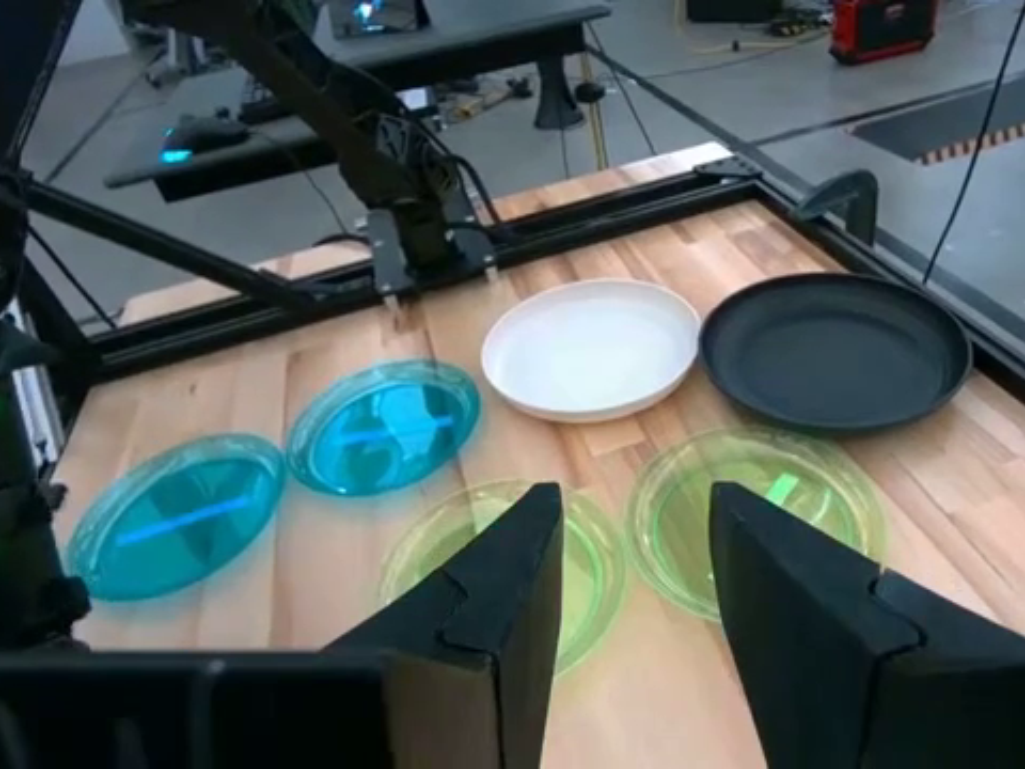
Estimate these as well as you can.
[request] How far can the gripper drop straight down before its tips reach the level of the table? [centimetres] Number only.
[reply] 26.8
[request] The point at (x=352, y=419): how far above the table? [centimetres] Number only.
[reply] 0.0
